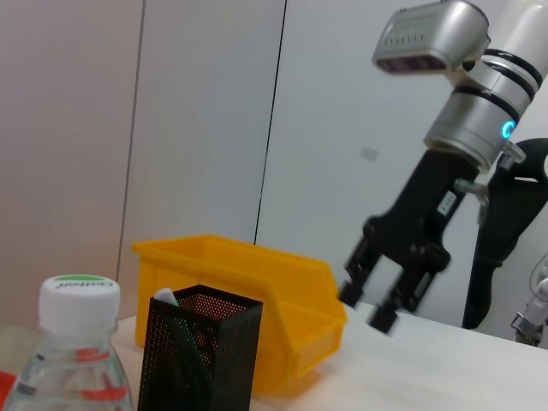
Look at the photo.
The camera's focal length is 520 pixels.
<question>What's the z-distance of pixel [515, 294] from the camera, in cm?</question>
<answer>Depth: 240.8 cm.</answer>
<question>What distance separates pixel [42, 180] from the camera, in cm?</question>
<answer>The camera is 53.9 cm from pixel [42, 180].</answer>
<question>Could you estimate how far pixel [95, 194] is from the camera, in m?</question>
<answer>It's 0.608 m away.</answer>
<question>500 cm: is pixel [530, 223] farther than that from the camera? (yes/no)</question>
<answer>no</answer>
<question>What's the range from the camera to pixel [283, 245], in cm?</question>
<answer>I'd say 101.1 cm.</answer>
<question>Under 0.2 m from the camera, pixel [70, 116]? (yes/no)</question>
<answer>no</answer>
